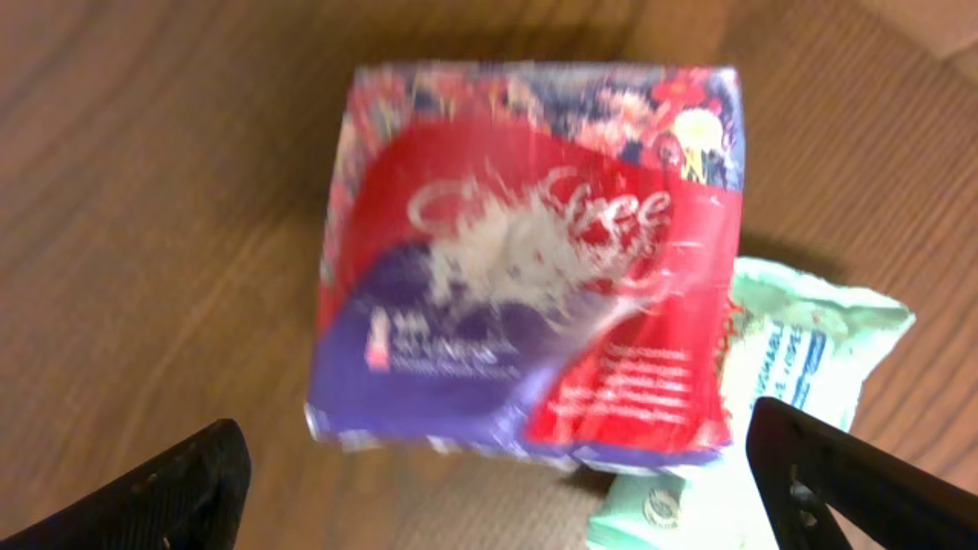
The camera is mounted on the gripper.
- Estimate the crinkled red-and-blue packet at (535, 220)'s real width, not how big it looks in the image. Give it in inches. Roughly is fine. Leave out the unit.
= 5
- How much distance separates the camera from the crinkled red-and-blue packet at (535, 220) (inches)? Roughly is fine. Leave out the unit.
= 6
